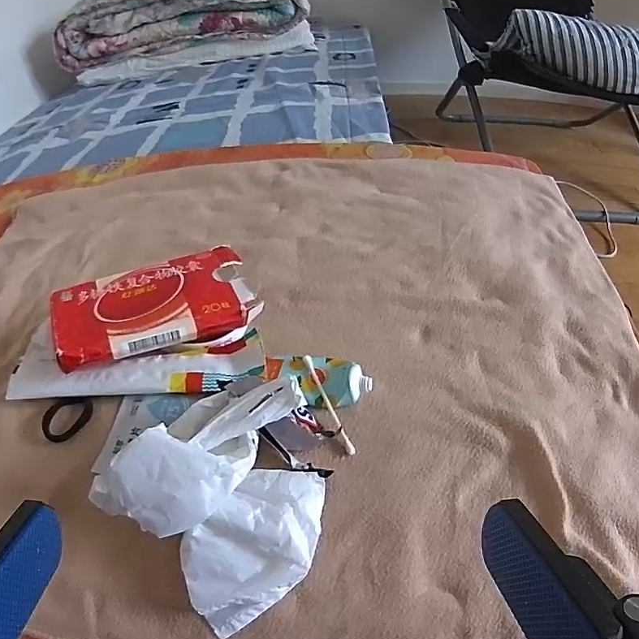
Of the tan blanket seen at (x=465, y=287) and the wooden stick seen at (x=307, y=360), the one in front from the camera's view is the wooden stick.
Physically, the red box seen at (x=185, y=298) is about 5.8 inches in length.
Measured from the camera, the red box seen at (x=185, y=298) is 13.8 inches away.
